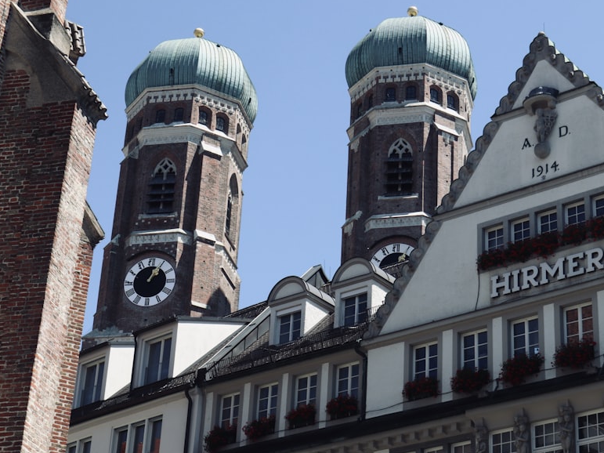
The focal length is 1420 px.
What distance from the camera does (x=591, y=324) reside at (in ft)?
108

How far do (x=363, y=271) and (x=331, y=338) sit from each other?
7.89 feet

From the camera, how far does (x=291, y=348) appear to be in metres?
39.9

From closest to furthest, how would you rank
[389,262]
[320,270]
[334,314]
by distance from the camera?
1. [334,314]
2. [320,270]
3. [389,262]

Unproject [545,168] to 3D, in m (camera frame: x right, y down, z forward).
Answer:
(6.23, -1.47, 36.05)

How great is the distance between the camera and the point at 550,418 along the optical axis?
32345mm

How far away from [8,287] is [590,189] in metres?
17.6

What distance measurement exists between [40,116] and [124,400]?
20.5 m

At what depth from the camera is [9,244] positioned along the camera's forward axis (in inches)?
867

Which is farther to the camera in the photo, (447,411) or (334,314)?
(334,314)

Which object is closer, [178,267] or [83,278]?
[83,278]

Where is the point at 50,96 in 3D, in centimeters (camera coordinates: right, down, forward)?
(-412, -213, 2332)

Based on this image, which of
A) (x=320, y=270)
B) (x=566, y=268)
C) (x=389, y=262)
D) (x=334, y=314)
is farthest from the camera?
(x=389, y=262)

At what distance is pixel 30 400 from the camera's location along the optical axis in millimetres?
20831

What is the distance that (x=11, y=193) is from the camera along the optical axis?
2247 cm

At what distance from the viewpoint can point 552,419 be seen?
1273 inches

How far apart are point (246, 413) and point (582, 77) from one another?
42.2ft

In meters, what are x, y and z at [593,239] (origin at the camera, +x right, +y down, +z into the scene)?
(6.96, 0.31, 33.66)

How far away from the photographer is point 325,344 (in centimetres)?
3871

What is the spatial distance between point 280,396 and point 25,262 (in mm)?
17621

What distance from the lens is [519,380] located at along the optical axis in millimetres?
33047

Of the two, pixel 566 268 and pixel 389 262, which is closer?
pixel 566 268

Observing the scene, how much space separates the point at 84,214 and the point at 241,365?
16.1 meters
